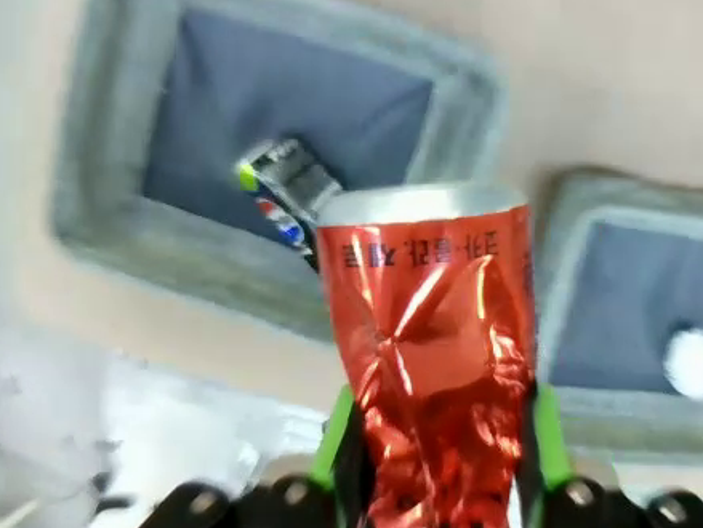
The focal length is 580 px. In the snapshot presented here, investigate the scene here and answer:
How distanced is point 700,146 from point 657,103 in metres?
0.061

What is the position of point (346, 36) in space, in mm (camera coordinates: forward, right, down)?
(413, -6, -171)

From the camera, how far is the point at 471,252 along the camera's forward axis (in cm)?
12.5

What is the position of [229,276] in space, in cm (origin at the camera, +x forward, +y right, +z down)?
(45.6, -9.7, 0.9)

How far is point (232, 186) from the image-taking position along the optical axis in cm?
44.0

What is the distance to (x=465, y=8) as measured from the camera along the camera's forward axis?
41.3 centimetres

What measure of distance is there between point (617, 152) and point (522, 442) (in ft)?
1.291

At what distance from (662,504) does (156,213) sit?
1.376ft

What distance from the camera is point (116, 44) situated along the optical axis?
1.299 ft

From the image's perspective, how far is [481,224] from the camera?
0.124 meters

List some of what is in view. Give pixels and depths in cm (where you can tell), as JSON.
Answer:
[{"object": "crushed red can", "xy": [431, 410], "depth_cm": 12.9}, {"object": "crushed dark-silver can", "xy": [285, 188], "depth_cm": 42.5}, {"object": "crumpled white tissue", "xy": [702, 362]}]

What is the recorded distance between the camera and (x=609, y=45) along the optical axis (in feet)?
1.387

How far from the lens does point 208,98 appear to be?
0.421 meters

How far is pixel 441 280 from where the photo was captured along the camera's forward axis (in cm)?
12.5

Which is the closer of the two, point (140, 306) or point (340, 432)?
point (340, 432)

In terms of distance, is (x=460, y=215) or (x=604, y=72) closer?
(x=460, y=215)

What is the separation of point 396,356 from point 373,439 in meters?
0.022
